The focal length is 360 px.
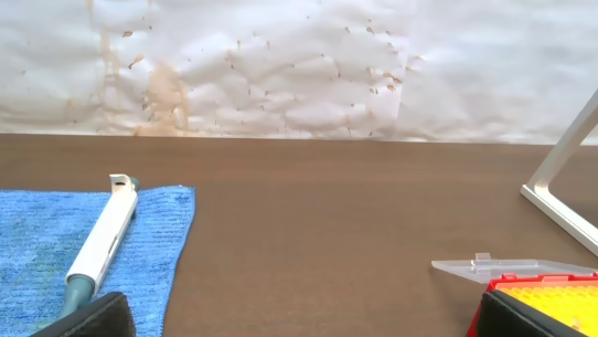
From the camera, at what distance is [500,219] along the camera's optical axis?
0.454 meters

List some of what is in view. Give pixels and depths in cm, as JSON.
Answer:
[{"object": "cloth", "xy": [18, 259], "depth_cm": 32.6}, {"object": "tip box", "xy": [585, 313], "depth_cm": 25.8}, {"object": "pipette", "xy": [103, 244], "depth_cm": 31.5}]

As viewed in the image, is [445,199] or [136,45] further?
[136,45]

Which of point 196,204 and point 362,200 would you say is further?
point 362,200

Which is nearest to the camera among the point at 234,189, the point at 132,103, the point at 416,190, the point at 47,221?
the point at 47,221

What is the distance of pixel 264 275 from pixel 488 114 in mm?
543

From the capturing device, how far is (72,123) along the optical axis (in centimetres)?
57.8

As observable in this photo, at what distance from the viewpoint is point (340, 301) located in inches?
12.44

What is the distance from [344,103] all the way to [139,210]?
0.374 m

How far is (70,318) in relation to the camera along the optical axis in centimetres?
7.9

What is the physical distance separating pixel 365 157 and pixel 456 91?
0.694 ft

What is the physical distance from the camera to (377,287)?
0.333 metres

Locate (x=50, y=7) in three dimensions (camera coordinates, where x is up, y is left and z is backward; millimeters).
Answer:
(227, 351, -505)

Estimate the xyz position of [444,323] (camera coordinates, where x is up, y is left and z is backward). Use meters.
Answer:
(-0.133, -0.125, -0.303)

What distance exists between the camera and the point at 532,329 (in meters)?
0.071

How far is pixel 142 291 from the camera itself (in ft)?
0.999

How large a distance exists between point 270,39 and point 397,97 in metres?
0.238

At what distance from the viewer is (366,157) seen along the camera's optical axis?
1.934 feet
